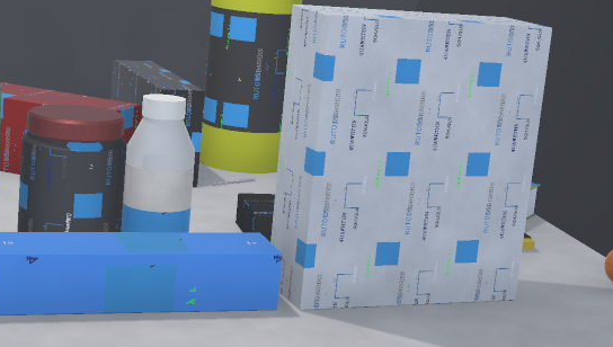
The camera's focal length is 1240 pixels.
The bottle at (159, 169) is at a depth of 85.4 centimetres.
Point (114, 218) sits 87.5 centimetres from the camera.
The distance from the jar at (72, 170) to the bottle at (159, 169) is 5.9 centimetres.
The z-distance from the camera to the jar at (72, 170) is 84.7 centimetres.
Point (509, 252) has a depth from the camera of 86.4 centimetres.
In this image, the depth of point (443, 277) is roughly 84.7 centimetres.
